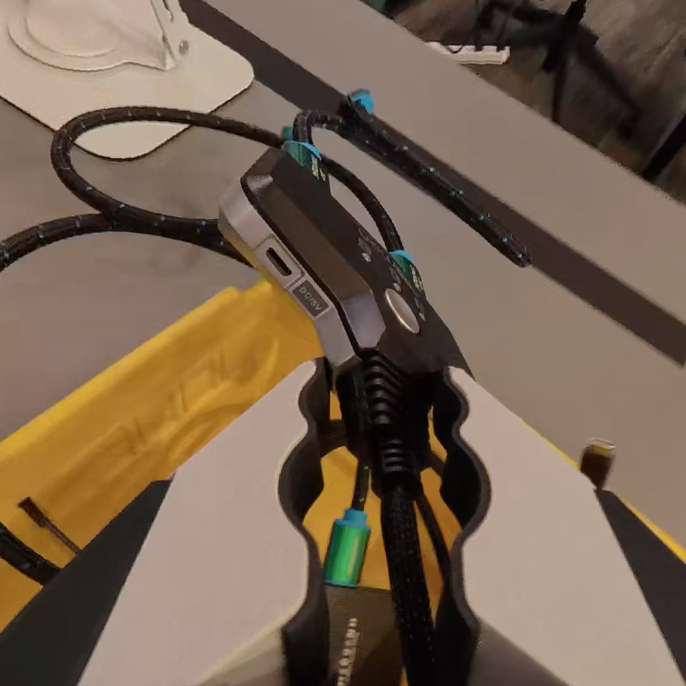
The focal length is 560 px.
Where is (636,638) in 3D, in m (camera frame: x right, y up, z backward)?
(0.036, -0.037, -0.061)

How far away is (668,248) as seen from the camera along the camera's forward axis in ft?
1.601

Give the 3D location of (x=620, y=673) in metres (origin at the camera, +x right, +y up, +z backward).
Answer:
(0.032, -0.039, -0.057)

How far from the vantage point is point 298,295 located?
0.143 metres

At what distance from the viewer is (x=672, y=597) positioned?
0.067 metres

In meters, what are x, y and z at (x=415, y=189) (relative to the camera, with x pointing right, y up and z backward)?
(0.061, 0.114, -0.466)

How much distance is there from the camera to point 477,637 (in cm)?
6.4

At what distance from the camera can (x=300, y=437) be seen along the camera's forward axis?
0.104 metres

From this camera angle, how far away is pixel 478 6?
7.272ft

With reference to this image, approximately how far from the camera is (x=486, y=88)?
1.879 feet

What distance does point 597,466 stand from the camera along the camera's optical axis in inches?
8.74

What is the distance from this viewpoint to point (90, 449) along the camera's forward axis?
0.213 metres
